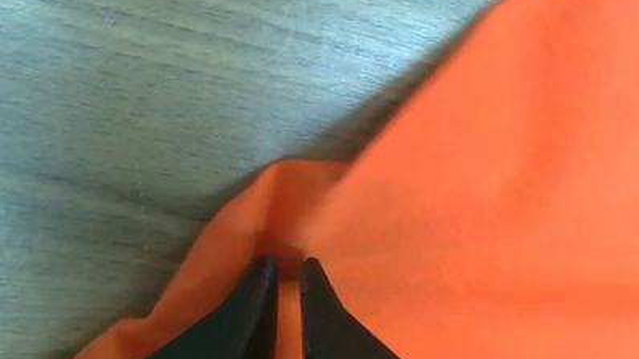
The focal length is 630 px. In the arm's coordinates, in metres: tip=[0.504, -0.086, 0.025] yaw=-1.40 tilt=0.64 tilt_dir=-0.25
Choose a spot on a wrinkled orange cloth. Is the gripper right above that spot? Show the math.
Wrinkled orange cloth: at (585, 207)
Spot straight below the gripper: (280, 262)
Error right in the picture ~ 0.078 m
Error up in the picture ~ 0.010 m
Picture right, in the arm's axes = (cos(yaw), sin(yaw)) = (cos(-1.40), sin(-1.40)) = (0.170, -0.985)
Picture up, in the arm's axes = (-sin(yaw), cos(yaw)) = (0.985, 0.170)
Move = error right * picture right + error up * picture up = 0.078 * (0.170, -0.985) + 0.010 * (0.985, 0.170) = (0.023, -0.075) m
Goal = tip + move = (0.504, -0.086) + (0.023, -0.075) = (0.527, -0.161) m
Distance to move = sqrt(0.023**2 + (-0.075)**2) = 0.078 m
Lined up (within 0.02 m)? 0.078 >= 0.02, so no
